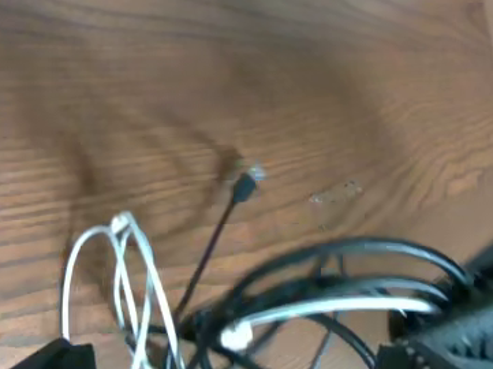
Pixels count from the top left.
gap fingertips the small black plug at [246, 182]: 0.276 m.
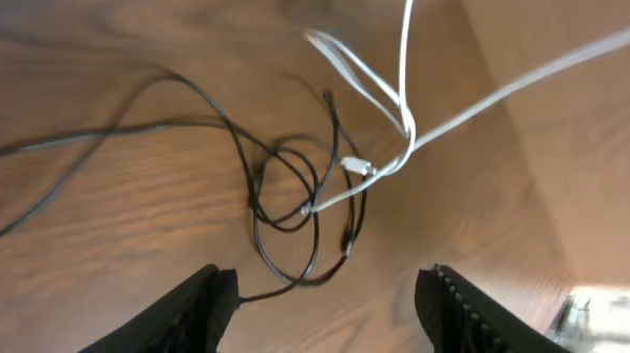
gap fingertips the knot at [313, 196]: 0.361 m.
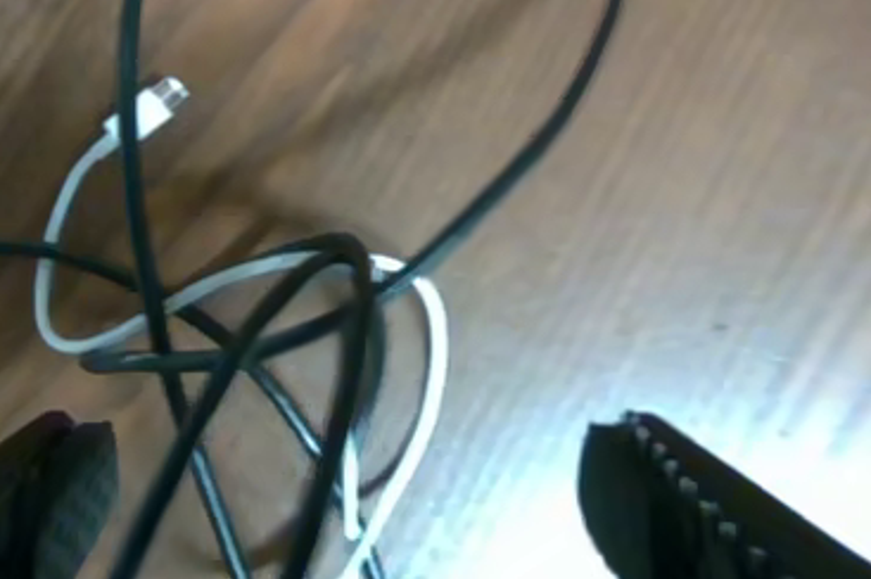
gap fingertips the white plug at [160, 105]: 0.153 m.
